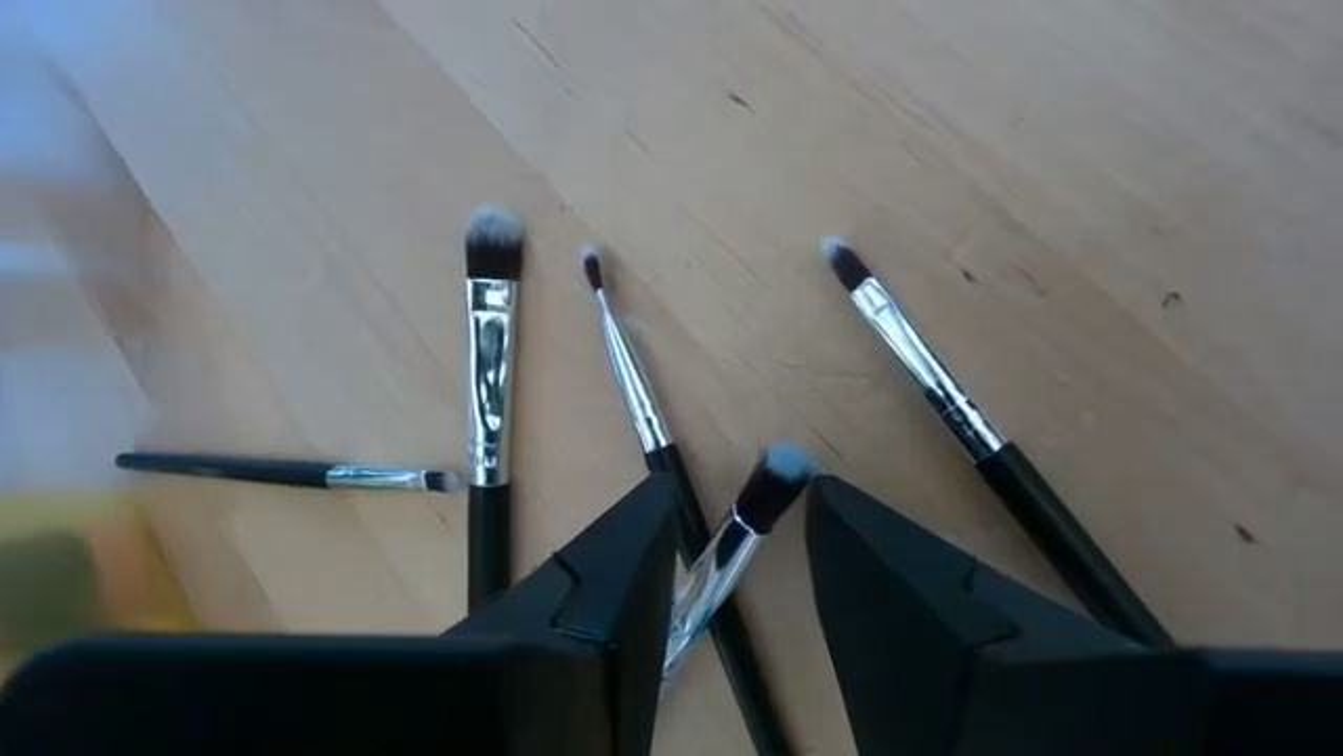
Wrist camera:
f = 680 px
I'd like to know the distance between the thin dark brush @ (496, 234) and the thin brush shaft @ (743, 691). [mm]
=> approx. 94 millimeters
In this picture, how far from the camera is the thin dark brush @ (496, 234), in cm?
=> approx. 13.1 centimeters
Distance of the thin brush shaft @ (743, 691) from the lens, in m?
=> approx. 0.113 meters
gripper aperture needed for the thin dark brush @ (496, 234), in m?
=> approx. 0.011 meters
